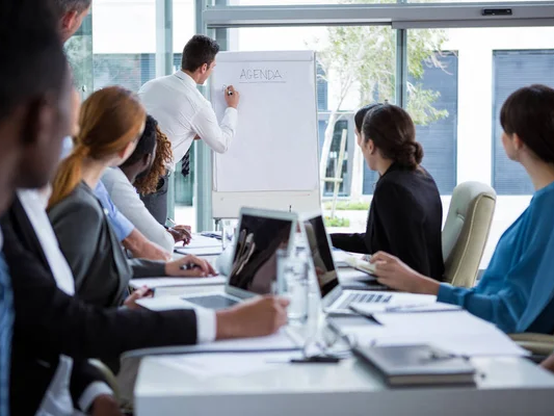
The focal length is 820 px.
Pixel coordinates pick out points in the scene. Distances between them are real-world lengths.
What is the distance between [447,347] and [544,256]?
678 millimetres

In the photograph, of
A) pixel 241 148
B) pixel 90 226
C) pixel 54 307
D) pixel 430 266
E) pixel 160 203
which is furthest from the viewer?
pixel 241 148

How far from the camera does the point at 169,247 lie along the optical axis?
3483 mm

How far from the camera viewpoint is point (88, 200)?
2.24m

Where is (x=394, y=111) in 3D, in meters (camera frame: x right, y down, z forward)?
(0.49, -0.40, 3.43)

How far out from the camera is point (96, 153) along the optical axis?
2.41 m

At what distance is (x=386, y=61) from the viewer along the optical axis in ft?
21.7

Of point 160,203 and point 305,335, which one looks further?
point 160,203

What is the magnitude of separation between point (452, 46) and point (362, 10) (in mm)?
814

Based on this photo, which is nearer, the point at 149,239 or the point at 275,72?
the point at 149,239

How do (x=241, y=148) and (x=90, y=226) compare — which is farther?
(x=241, y=148)

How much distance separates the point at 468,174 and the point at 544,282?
15.1ft

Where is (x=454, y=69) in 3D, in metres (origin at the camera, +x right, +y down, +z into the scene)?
(1.45, -1.13, 6.67)

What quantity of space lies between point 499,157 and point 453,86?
697 mm

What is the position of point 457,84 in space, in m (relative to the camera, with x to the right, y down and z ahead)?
(1.48, -1.01, 6.70)

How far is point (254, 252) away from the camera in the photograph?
2275 millimetres

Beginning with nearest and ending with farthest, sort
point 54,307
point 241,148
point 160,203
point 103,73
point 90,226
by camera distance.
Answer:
point 54,307
point 90,226
point 160,203
point 241,148
point 103,73

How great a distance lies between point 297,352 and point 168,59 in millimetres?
5162

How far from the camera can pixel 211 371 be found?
61.6 inches

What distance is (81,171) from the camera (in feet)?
7.78

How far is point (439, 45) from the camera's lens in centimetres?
660

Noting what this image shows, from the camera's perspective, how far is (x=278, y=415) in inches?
56.0

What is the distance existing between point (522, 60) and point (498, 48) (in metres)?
0.23
